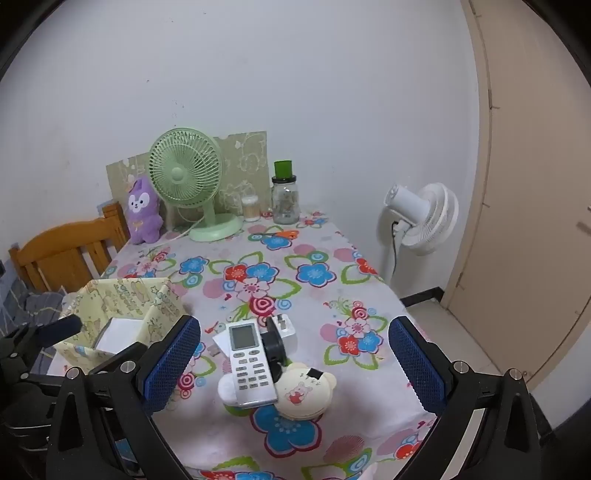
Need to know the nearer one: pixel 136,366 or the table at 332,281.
pixel 136,366
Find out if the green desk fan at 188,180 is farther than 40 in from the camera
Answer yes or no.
No
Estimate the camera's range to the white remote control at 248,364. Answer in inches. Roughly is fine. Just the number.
9
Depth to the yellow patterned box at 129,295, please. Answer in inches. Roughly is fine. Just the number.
12
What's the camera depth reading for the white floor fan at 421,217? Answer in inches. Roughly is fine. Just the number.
28
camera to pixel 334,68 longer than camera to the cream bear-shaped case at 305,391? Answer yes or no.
Yes
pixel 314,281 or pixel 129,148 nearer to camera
pixel 314,281
